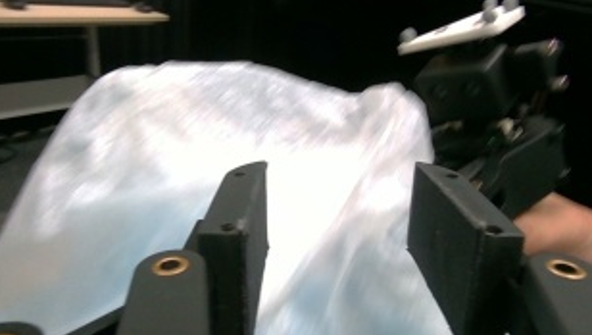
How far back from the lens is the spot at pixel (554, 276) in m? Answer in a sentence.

That's 0.06 m.

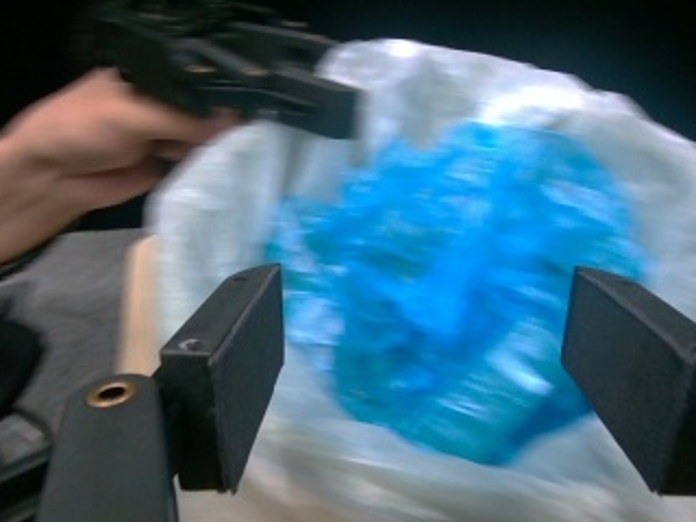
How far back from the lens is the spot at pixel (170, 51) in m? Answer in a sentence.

That's 0.20 m.

